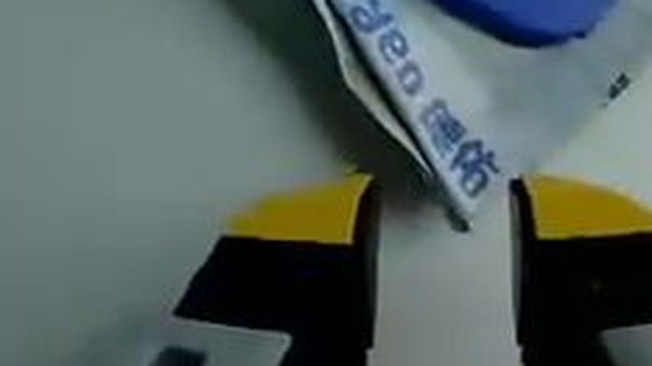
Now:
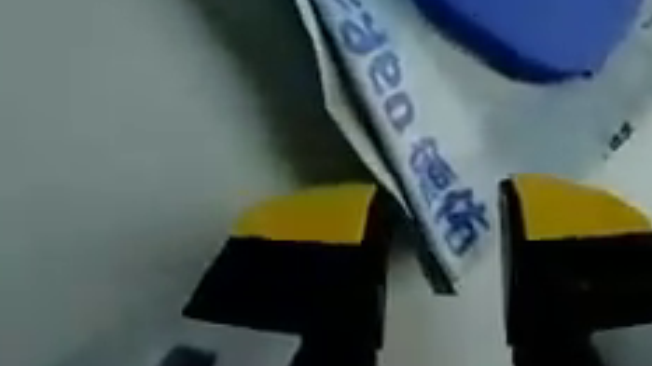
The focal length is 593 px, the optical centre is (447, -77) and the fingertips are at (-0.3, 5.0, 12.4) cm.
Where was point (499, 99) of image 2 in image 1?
[501, 64]
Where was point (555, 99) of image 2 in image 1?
[553, 60]
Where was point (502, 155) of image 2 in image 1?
[507, 111]
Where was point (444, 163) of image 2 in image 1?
[455, 121]
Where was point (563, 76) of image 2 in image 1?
[559, 39]
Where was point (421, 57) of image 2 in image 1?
[428, 33]
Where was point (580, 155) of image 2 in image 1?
[580, 107]
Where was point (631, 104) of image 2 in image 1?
[626, 59]
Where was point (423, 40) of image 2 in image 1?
[429, 18]
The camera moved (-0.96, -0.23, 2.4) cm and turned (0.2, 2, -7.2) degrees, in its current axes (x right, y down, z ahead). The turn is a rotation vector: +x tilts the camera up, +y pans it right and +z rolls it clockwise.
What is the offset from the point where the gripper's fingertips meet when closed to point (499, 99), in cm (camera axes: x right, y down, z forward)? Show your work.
Same point in image 1: (501, 64)
Lens distortion: small
With the camera's turn undone = (501, 64) rotated by (-0.2, -2, 7.2) degrees = (462, 70)
Parallax in x = 462 - 499 = -37 px
Pixels from centre = 462 - 447 = 15 px
Depth = (focal length * move right - pixels from centre * move ahead) / parallax = (593 * (-0.96) - 15 * 2.4) / (-37) = (-569.28 - 36) / (-37) = -605.28 / (-37) = 16.4 cm
Right of the camera = (x - centre x) * depth / focal length = (499 - 447) * 16.4 / 593 = 1.4 cm
Down from the camera = (y - centre y) * depth / focal length = (99 - (-77)) * 16.4 / 593 = 4.9 cm
Offset = (right, down, depth) - fingertips = (1.4, 4.9, 16.4) - (-0.3, 5.0, 12.4) = (1.7, -0.1, 4.0) cm
Between the fingers? no
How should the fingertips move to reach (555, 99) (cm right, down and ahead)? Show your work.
Same point in image 1: (553, 60)
Lens distortion: small
With the camera's turn undone = (553, 60) rotated by (-0.2, -2, 7.2) degrees = (514, 72)
Parallax in x = 514 - 555 = -41 px
Pixels from centre = 514 - 447 = 67 px
Depth = (focal length * move right - pixels from centre * move ahead) / parallax = (593 * (-0.96) - 67 * 2.4) / (-41) = (-569.28 - 160.8) / (-41) = -730.08 / (-41) = 17.8 cm
Right of the camera ~ 3.4 cm
Down from the camera ~ 5.5 cm
Offset = (right, down, depth) - fingertips = (3.4, 5.5, 17.8) - (-0.3, 5.0, 12.4) = (3.7, 0.5, 5.4) cm
Between the fingers? no
